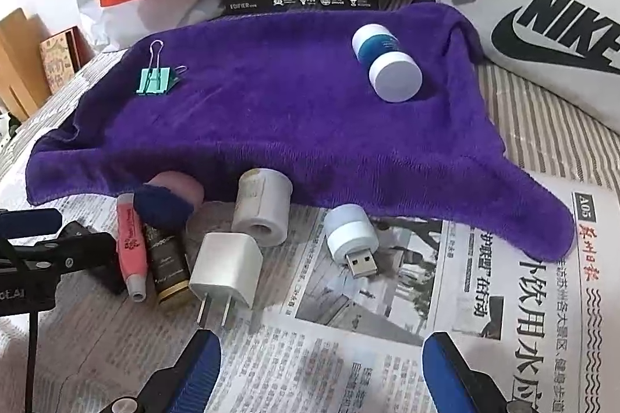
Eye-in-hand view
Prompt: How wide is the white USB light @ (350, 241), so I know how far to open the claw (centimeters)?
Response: 2.4 centimeters.

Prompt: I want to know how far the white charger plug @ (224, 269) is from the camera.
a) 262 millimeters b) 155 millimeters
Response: b

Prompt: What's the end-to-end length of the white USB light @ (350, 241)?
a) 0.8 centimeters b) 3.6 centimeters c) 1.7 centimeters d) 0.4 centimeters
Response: b

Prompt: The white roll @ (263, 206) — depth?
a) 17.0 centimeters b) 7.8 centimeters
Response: a

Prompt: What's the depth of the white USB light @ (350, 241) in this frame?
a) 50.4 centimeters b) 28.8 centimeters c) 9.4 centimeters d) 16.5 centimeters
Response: d

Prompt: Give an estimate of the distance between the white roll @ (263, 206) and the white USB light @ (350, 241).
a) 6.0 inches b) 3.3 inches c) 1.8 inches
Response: c

